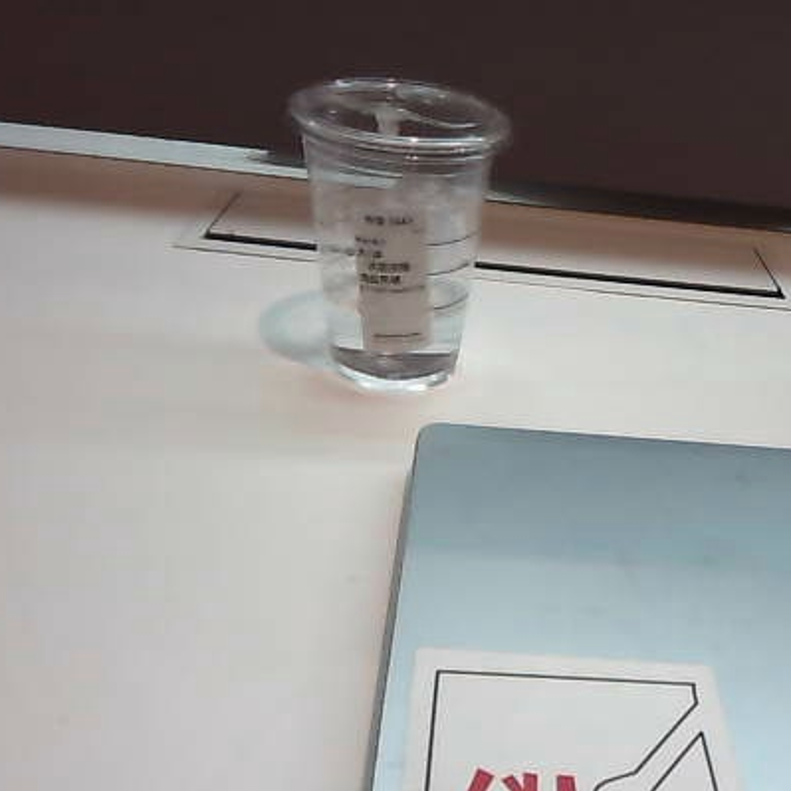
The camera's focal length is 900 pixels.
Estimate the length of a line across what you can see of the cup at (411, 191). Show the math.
True span ≈ 13.9 cm
Opposite edges: (393, 81), (443, 382)
Span in the image = √((443 - 393)² + (382 - 81)²) = 305 px
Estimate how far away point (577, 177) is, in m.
0.673
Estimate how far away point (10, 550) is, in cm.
31.6
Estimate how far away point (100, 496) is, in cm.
34.6
